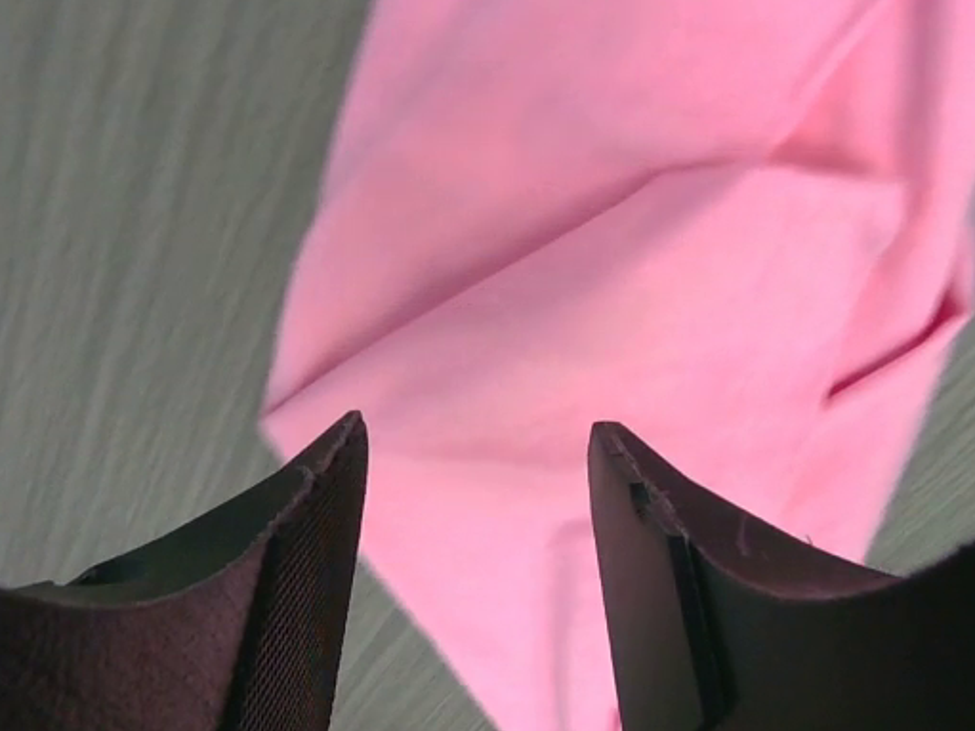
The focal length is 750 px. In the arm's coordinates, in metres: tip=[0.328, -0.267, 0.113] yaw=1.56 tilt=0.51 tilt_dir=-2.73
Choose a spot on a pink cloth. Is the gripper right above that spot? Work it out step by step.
Pink cloth: at (664, 134)
Where the gripper would land: (552, 278)
Offset right in the image: about 0.030 m
Offset up in the image: about 0.045 m
Image right, in the arm's axes = (cos(yaw), sin(yaw)) = (cos(1.56), sin(1.56)) = (0.011, 1.000)
Image up, in the arm's axes = (-sin(yaw), cos(yaw)) = (-1.000, 0.011)
Move = offset right * image right + offset up * image up = 0.030 * (0.011, 1.000) + 0.045 * (-1.000, 0.011) = (-0.045, 0.030) m
Target = tip + move = (0.328, -0.267) + (-0.045, 0.030) = (0.283, -0.237) m
Length of the move = sqrt((-0.045)^2 + 0.030^2) = 0.054 m
Lined up (within 0.02 m)? 0.054 >= 0.02, so no
